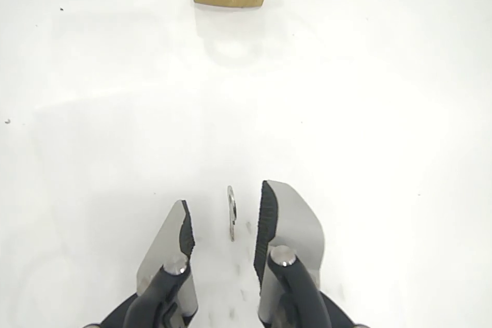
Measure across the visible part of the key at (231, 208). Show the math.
True span ≈ 3.4 cm
Edge pixels: (230, 185), (234, 239)
Span in pixels = √((234 - 230)² + (239 - 185)²) = 54 px
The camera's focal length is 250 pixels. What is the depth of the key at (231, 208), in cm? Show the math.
Depth = focal length · true span / span in pixels = 250 · 3.4 / 54 = 15.7 cm
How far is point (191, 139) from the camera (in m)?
0.152
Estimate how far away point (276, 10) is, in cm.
15.8
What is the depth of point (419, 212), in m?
0.169
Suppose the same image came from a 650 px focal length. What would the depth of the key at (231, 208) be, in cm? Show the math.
Depth = focal length · true span / span in pixels = 650 · 3.4 / 54 = 40.9 cm
